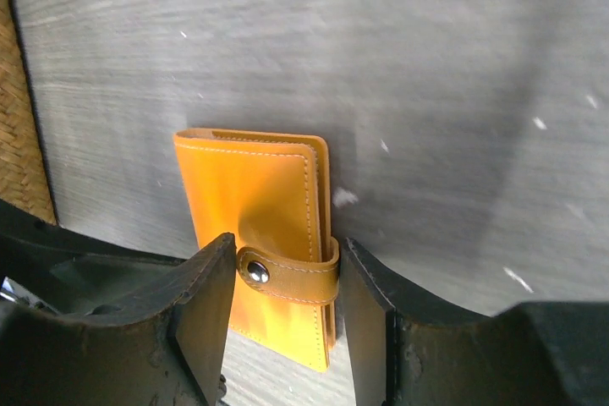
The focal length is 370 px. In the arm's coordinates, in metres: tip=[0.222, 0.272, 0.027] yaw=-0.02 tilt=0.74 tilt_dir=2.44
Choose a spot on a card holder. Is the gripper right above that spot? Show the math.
Card holder: at (255, 194)
Going straight down, the gripper lands at: (286, 245)
Gap right in the picture ≈ -0.011 m
Gap up in the picture ≈ 0.021 m
Picture right, in the arm's axes = (cos(yaw), sin(yaw)) = (cos(-0.02), sin(-0.02)) = (1.000, -0.020)
Picture up, in the arm's axes = (-sin(yaw), cos(yaw)) = (0.020, 1.000)
Move = gap right × picture right + gap up × picture up = -0.011 × (1.000, -0.020) + 0.021 × (0.020, 1.000) = (-0.011, 0.021) m
New position = tip + move = (0.222, 0.272) + (-0.011, 0.021) = (0.211, 0.293) m
Length of the move = √((-0.011)² + 0.021²) = 0.024 m
Lined up (within 0.02 m)? 0.024 ≥ 0.02, so no
